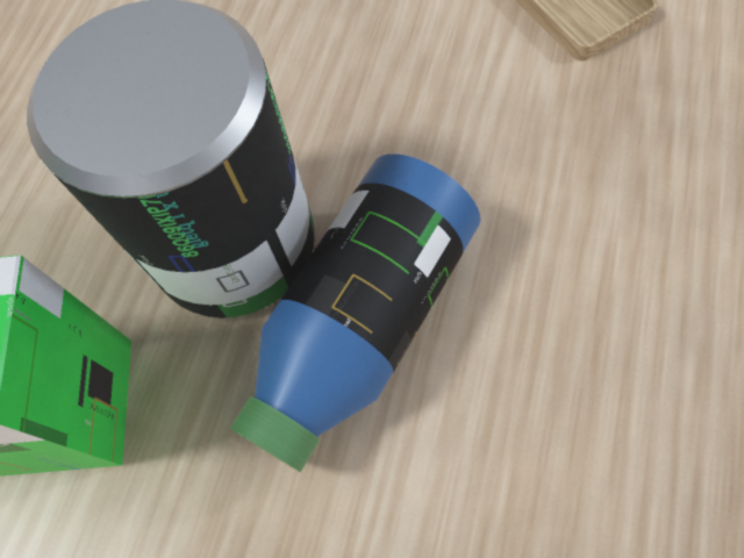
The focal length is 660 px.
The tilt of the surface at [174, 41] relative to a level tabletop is 0 degrees.
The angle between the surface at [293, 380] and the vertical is 62 degrees.
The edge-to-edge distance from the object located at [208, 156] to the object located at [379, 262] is 8 millimeters.
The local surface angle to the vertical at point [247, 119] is 44 degrees.
